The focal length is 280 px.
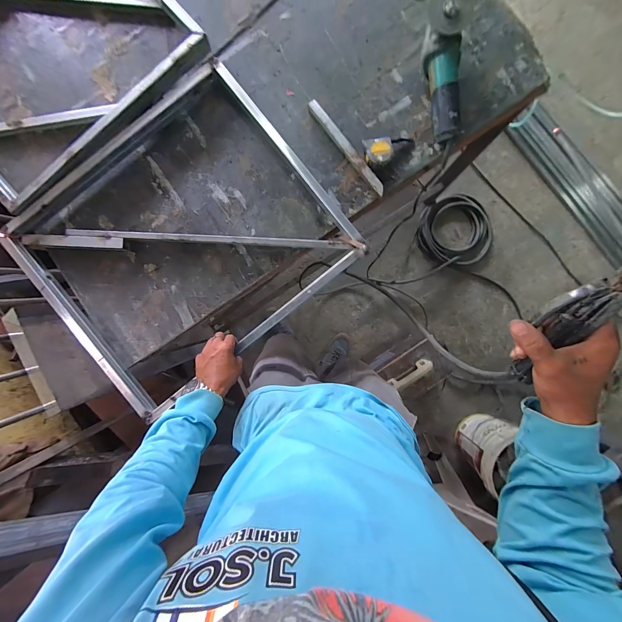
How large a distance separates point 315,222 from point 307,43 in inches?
16.71

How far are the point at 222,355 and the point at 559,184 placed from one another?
1.732 metres

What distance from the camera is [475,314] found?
135.1 centimetres

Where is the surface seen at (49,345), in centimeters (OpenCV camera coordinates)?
(-74.5, 9.8, 78.9)

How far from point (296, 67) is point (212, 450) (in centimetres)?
121.9

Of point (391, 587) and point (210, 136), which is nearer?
point (391, 587)

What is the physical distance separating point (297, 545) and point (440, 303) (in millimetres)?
1333

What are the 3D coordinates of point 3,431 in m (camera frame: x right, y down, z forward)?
(-0.901, 0.353, 0.813)

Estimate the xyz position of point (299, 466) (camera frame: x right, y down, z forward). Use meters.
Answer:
(-0.013, 0.171, 0.304)

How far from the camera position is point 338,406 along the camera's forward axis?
1.712 ft

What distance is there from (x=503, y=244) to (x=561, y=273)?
0.991 feet

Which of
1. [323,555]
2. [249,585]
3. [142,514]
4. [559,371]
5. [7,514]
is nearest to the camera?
[249,585]

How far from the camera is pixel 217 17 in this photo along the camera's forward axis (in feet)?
2.216

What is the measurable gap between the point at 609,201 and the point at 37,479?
2.396 metres

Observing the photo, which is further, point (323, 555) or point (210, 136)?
point (210, 136)

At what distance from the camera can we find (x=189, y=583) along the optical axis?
184mm

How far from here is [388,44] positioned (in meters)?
0.650

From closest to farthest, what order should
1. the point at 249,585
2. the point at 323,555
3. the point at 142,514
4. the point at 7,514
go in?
the point at 249,585, the point at 323,555, the point at 142,514, the point at 7,514

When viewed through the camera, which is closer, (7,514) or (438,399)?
(7,514)

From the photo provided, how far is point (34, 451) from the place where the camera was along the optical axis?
74.0 centimetres

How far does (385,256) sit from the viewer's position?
1332 mm

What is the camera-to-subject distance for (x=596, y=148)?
129.9 cm

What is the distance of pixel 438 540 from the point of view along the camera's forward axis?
8.83 inches
